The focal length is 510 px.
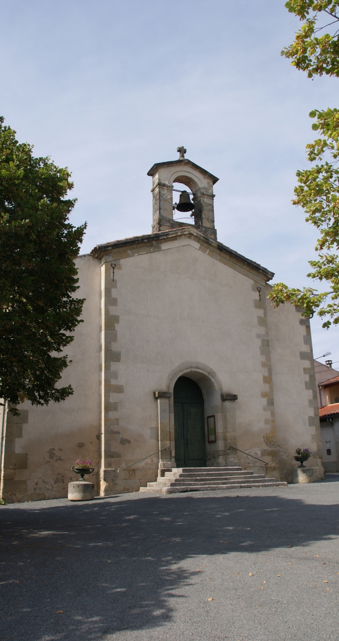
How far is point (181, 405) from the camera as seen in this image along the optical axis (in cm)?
1446

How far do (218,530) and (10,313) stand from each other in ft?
13.7

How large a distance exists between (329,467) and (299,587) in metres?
20.9

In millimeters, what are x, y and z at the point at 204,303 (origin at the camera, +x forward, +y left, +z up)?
(14898, -1018, 479)

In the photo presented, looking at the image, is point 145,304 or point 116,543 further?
point 145,304

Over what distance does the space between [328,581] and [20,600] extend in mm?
2796

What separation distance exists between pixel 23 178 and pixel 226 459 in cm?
926

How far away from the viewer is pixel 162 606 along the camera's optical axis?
13.9 ft

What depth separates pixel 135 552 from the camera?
6117 mm

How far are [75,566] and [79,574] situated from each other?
35 cm

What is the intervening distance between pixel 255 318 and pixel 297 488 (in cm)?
540

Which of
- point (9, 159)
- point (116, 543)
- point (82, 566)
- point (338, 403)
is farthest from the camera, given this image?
point (338, 403)

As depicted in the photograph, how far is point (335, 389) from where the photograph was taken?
2986 centimetres

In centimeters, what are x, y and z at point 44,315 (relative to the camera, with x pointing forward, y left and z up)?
(751, 183, 7)

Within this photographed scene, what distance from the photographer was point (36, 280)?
7738 mm

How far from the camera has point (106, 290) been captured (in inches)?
528

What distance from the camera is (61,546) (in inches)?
257

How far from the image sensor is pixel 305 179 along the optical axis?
8.68m

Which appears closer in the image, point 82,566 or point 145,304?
point 82,566

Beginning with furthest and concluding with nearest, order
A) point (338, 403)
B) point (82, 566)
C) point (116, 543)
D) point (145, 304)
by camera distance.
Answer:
1. point (338, 403)
2. point (145, 304)
3. point (116, 543)
4. point (82, 566)

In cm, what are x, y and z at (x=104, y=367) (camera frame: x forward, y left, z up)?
(1275, 162, -116)

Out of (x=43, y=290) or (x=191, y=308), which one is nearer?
(x=43, y=290)

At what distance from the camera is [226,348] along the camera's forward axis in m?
14.8
